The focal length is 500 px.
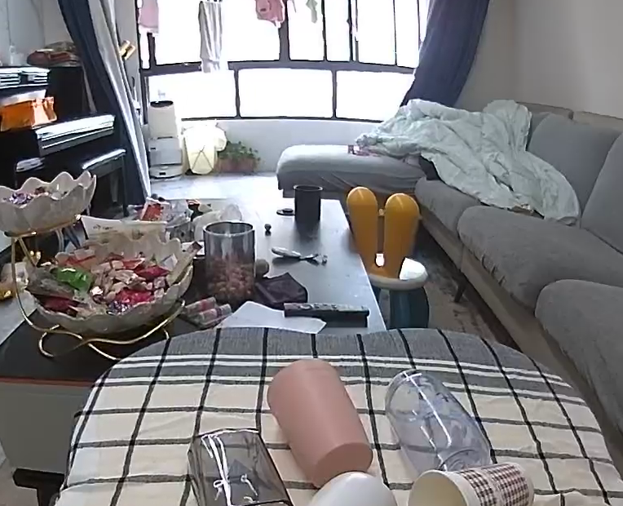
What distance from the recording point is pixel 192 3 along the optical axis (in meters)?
4.135

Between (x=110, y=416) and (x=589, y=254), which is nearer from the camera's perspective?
(x=110, y=416)

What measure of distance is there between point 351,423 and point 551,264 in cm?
118.3

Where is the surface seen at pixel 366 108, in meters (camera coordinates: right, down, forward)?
(0.579, -1.438, 4.836)

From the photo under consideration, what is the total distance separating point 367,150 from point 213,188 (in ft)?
5.042

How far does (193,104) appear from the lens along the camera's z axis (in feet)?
15.574

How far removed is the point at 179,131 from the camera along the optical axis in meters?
4.712

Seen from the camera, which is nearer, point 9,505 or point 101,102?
point 9,505

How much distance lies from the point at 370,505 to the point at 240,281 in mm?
691

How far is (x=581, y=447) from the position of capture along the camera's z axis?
0.469m

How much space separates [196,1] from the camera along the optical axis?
412.6cm

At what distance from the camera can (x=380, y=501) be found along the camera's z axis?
323 millimetres

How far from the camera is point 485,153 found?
2.455 m

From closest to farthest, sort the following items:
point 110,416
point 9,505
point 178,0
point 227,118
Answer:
point 110,416, point 9,505, point 178,0, point 227,118

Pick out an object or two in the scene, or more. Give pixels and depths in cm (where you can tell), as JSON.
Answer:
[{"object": "clear plastic cup", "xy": [439, 421]}, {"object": "pink cup", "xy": [318, 421], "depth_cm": 40.6}, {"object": "paper cup", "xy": [473, 499], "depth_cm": 31.7}, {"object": "dark coffee table", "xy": [84, 356], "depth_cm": 75.0}, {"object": "smoky clear tumbler", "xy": [236, 492]}]

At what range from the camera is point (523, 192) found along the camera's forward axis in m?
2.065

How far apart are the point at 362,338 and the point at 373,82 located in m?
4.511

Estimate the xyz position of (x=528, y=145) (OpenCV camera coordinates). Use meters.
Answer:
(1.214, -0.647, 2.579)
